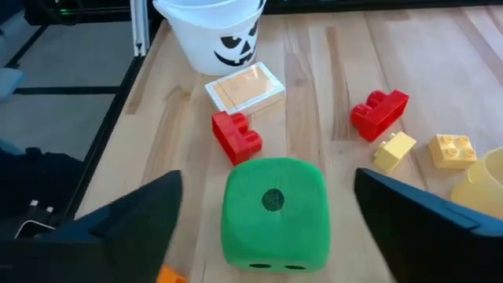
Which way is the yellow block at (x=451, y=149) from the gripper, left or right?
Confirmed: right.

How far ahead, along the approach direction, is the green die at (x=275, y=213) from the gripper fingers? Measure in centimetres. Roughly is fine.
6 cm.

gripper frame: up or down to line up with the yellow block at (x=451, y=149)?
It's down in the gripper's frame.

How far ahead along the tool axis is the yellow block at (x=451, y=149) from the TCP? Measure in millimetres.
The yellow block at (x=451, y=149) is 150 mm ahead.

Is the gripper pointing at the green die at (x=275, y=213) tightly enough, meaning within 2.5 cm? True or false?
False

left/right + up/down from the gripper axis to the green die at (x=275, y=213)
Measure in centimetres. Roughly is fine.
It's 1 cm to the right and 6 cm down in the gripper's frame.

